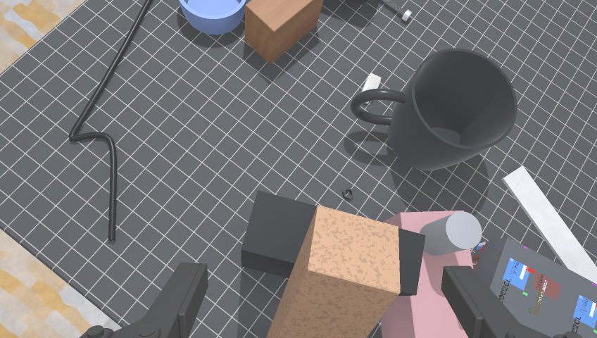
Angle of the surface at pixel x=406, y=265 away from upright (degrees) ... 90
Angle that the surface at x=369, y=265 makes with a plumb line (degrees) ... 60
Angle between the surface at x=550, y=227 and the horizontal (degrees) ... 0
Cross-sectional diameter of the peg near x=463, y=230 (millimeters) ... 25
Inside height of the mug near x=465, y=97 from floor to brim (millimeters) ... 83
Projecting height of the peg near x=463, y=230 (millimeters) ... 47
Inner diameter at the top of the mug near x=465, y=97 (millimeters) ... 87
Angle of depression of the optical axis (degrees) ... 72
